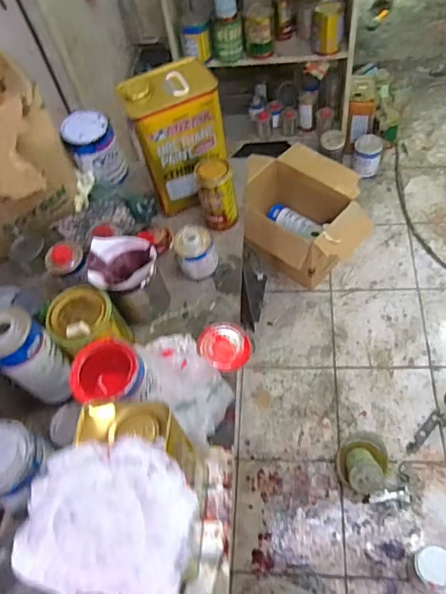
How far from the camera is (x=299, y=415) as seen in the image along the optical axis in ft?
4.922

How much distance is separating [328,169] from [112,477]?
1.441m

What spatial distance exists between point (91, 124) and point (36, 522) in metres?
0.819

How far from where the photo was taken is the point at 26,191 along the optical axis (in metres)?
0.903

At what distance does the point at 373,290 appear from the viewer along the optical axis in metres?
1.738

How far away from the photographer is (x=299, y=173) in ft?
5.656

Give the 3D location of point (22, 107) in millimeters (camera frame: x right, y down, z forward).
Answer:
(-341, -322, 864)

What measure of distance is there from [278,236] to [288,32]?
813 mm

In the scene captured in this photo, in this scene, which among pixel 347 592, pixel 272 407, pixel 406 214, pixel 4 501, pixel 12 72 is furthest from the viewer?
pixel 406 214

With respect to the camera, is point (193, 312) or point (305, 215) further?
point (305, 215)

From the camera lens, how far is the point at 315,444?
144.5cm

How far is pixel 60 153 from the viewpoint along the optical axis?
1037mm

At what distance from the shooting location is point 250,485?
1.404 m

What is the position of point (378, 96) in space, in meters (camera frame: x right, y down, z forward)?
(0.674, -0.863, 2.108)

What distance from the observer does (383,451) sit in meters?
1.308

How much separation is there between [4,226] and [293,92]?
1.558 meters

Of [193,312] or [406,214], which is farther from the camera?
[406,214]

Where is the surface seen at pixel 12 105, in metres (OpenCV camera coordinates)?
(-0.353, -0.321, 0.854)

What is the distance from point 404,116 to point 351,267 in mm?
921

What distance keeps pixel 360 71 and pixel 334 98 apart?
349mm

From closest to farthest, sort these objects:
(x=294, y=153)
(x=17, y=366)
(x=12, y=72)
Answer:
(x=17, y=366) → (x=12, y=72) → (x=294, y=153)

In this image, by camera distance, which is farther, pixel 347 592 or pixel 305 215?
pixel 305 215

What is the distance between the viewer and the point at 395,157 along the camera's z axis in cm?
209.9
